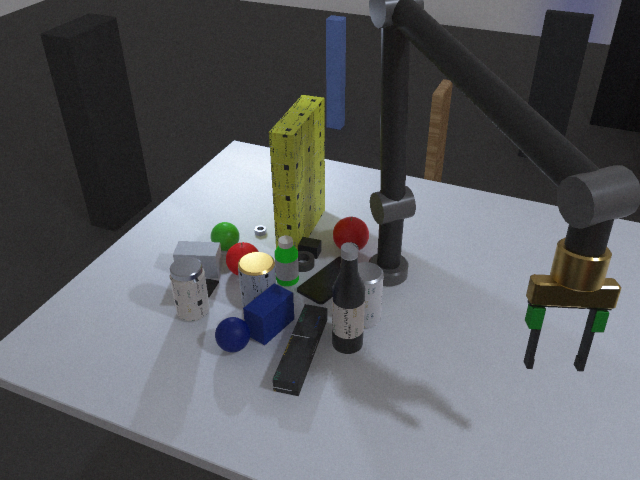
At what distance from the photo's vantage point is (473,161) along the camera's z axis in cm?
353.4

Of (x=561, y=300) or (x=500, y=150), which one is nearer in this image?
(x=561, y=300)

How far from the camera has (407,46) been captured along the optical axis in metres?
1.12

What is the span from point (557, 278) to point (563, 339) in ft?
1.52

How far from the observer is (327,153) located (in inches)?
142.69

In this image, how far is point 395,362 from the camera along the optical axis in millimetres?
1198

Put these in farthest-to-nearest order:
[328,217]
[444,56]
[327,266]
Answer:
[328,217] → [327,266] → [444,56]

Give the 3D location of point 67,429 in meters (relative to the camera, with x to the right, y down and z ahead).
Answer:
(-0.834, 0.626, 2.109)

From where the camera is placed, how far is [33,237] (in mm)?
2991

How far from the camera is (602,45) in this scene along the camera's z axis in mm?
5004

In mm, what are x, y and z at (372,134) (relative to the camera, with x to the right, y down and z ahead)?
(313, -629, 3809)

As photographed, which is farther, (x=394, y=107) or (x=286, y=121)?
(x=286, y=121)

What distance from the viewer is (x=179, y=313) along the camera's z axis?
128.4 cm

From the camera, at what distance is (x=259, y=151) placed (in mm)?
1873

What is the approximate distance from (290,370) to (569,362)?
522 mm

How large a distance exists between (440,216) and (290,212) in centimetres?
41.0

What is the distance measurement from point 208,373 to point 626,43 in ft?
10.94
